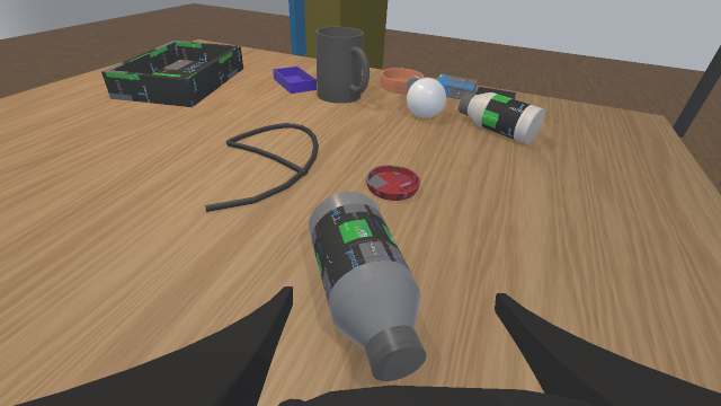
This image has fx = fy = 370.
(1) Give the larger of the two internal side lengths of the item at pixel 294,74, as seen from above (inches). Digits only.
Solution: 2.7
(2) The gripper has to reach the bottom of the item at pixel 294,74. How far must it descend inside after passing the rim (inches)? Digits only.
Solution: 0.6
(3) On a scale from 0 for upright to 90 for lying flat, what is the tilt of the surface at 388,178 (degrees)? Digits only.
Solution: 90
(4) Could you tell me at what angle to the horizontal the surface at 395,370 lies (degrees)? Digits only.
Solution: 90
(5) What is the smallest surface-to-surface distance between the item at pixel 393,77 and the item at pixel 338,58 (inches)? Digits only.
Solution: 1.7
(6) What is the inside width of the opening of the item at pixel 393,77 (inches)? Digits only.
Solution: 2.5
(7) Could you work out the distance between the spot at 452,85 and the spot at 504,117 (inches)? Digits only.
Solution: 5.8
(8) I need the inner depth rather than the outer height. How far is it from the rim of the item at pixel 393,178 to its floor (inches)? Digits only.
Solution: 0.3
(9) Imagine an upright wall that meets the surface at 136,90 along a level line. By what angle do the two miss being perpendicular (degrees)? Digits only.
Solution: 90
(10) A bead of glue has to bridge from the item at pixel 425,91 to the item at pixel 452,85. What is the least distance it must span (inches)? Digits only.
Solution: 1.6
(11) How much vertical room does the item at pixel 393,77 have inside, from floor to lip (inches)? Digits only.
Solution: 0.6
